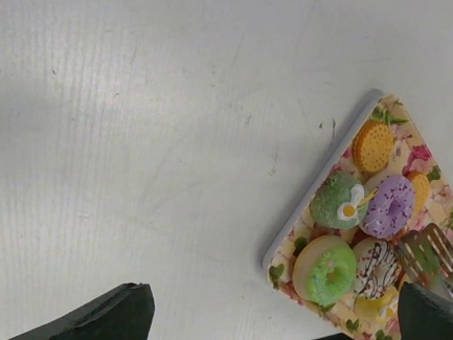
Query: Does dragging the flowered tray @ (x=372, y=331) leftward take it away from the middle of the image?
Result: no
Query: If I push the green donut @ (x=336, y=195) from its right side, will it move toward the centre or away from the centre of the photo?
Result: toward the centre
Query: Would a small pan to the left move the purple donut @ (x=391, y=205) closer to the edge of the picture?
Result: yes
